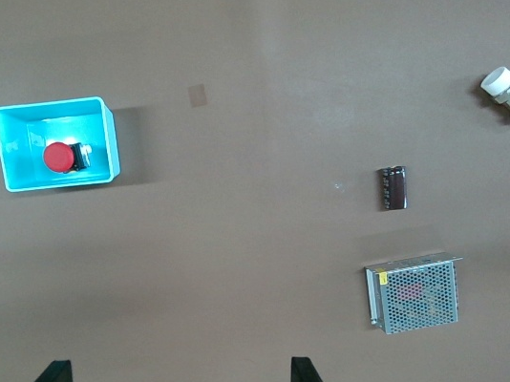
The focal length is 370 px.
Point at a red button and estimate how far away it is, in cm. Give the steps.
Location: (58, 157)
Opposite edges: (44, 157), (74, 157)
Size in pixels = 74 - 44 = 30 px
Actual size ≈ 3.8 cm
Depth = focal length × actual size / size in pixels = 370 × 3.8 / 30 = 46.9 cm
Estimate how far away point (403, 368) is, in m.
0.604
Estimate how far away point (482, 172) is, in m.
0.551
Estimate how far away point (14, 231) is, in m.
0.567
